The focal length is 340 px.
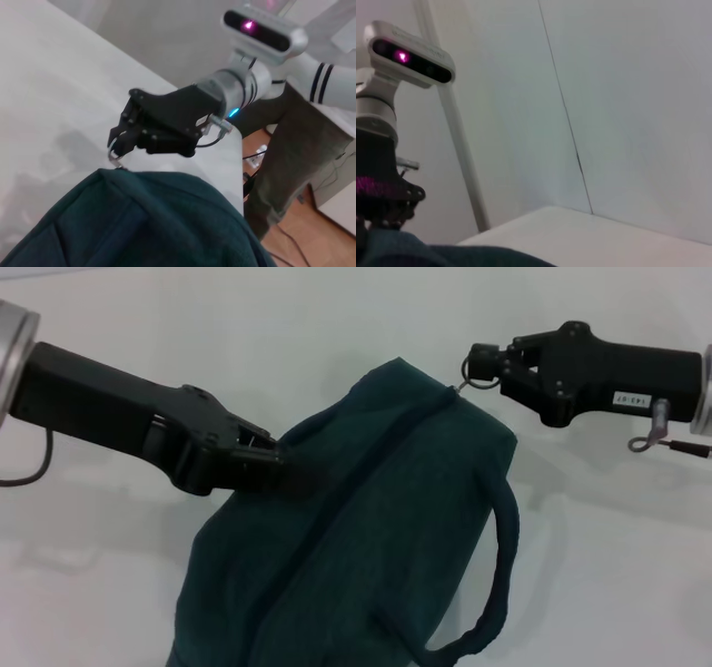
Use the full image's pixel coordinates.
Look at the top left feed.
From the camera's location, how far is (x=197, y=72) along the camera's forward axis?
67.66 inches

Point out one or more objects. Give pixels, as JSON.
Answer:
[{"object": "ring", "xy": [113, 152]}]

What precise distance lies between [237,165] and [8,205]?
0.45 metres

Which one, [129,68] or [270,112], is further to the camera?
[270,112]

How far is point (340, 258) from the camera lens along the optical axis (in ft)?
6.78

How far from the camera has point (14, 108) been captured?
454mm

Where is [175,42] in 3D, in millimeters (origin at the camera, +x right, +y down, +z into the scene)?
(3, -452, 1647)

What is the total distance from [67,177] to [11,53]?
24.1cm

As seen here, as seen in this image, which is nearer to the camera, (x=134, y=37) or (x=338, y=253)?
(x=134, y=37)

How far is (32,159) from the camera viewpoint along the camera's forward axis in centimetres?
41.3

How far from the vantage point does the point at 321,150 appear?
947 millimetres

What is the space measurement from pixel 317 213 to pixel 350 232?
27.9 centimetres

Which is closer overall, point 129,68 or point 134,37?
point 129,68

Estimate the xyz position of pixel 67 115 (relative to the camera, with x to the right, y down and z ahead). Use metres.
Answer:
(-0.158, -0.028, 0.503)

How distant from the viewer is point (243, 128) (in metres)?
1.06

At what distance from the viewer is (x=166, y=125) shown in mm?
320

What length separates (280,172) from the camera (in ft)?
3.51

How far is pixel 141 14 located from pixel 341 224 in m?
1.88
